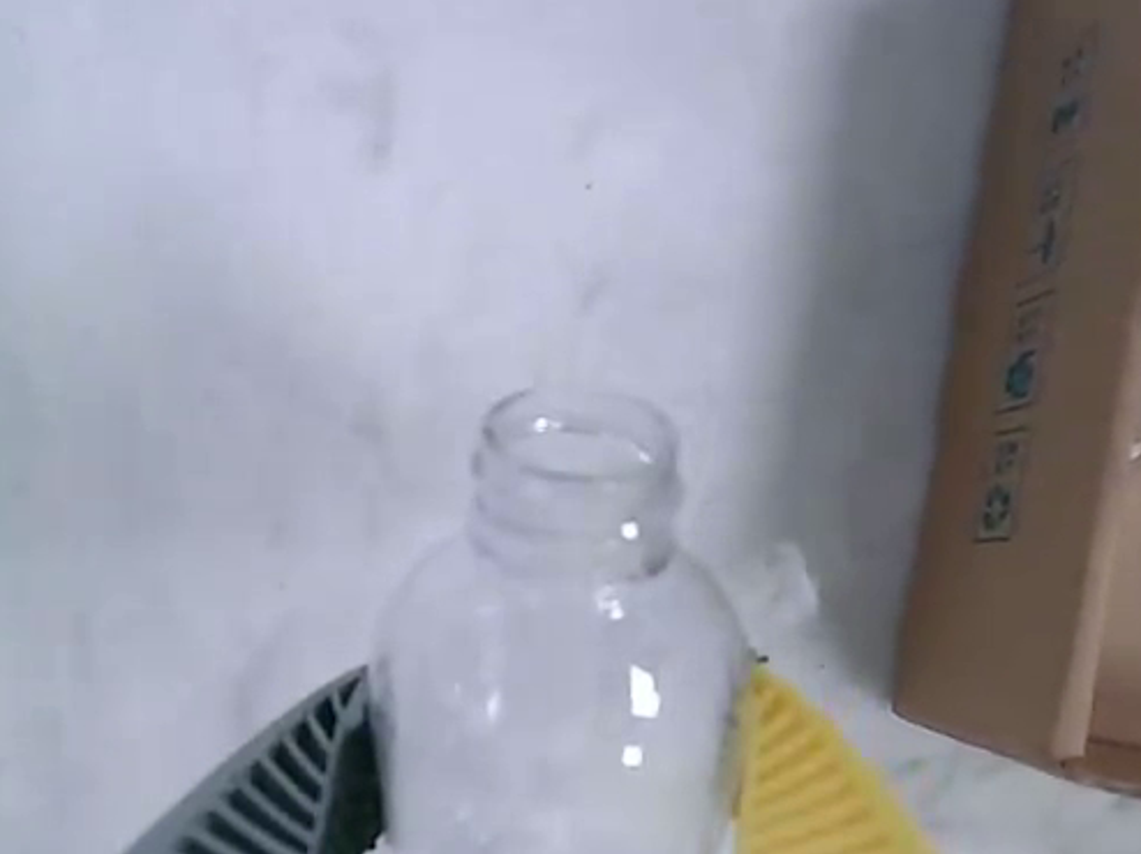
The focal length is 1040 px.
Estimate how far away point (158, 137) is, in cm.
19.3
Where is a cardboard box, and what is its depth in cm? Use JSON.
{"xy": [1077, 615], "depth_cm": 14.3}
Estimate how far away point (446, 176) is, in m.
0.196
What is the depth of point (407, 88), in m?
0.196
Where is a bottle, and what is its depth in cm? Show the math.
Pixel: (518, 742)
Edge pixels: (382, 739), (731, 739)
Span in pixels = 731 - 382 = 349 px
Physical span ≈ 3.9 cm
Depth = focal length × physical span / span in pixels = 1040 × 3.9 / 349 = 11.6 cm
